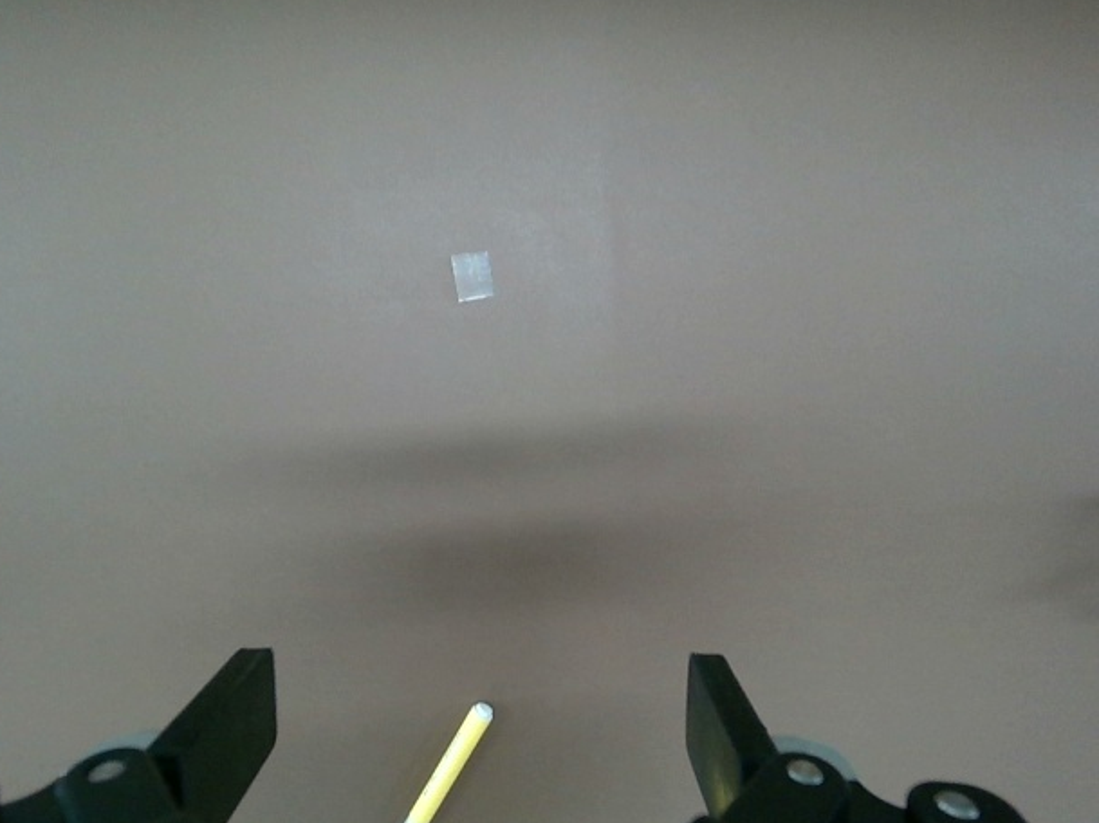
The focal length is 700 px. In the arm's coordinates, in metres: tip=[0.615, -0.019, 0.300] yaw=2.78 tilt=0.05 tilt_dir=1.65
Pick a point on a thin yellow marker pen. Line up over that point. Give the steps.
Thin yellow marker pen: pixel (471, 730)
Spot straight below the gripper: (501, 434)
Offset right in the image ≈ -0.024 m
Offset up in the image ≈ -0.204 m
Image right, in the arm's axes = (cos(yaw), sin(yaw)) = (cos(2.78), sin(2.78)) = (-0.935, 0.354)
Image up, in the arm's axes = (-sin(yaw), cos(yaw)) = (-0.354, -0.935)
Move = offset right * image right + offset up * image up = -0.024 * (-0.935, 0.354) + (-0.204) * (-0.354, -0.935) = (0.095, 0.182) m
Goal = tip + move = (0.615, -0.019) + (0.095, 0.182) = (0.710, 0.163) m
Length of the move = sqrt(0.095^2 + 0.182^2) = 0.205 m
Lined up before the move (within 0.02 m)? 0.205 >= 0.02, so no
